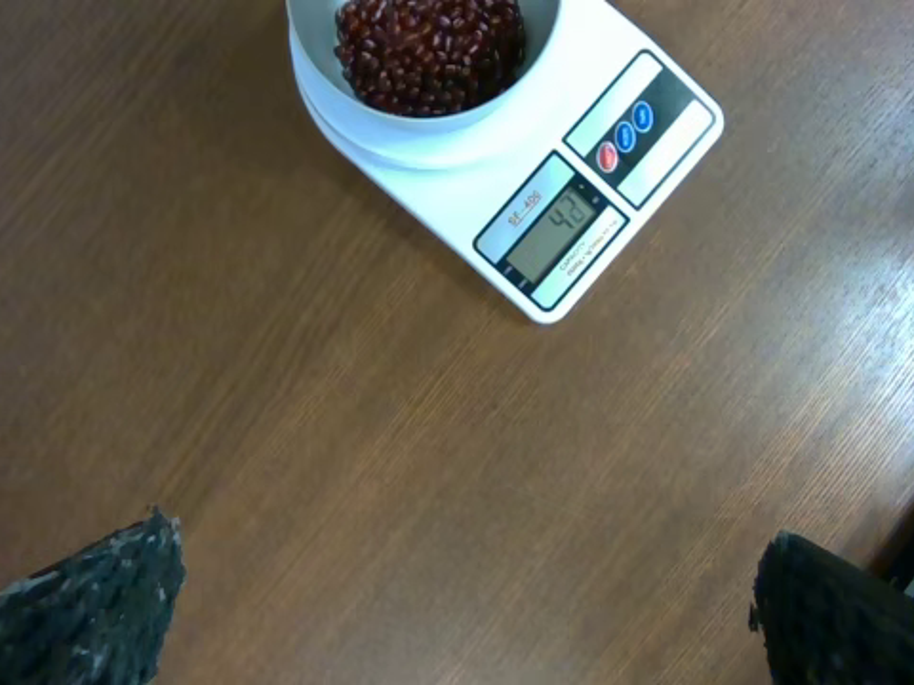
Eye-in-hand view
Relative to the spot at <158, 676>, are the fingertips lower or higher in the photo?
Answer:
higher
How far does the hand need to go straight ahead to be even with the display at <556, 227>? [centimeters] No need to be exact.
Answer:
roughly 25 centimetres
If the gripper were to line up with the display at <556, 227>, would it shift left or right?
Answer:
right
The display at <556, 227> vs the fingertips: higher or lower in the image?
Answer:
higher
